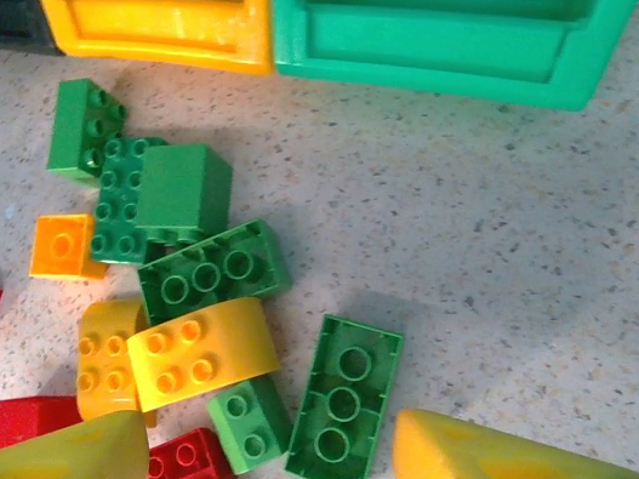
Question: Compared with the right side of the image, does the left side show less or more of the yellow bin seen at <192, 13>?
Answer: more

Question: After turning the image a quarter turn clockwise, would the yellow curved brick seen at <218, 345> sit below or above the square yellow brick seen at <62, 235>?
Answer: below

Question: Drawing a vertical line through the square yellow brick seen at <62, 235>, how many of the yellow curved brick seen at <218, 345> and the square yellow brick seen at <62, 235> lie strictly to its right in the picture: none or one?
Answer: one

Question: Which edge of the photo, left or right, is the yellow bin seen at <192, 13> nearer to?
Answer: left

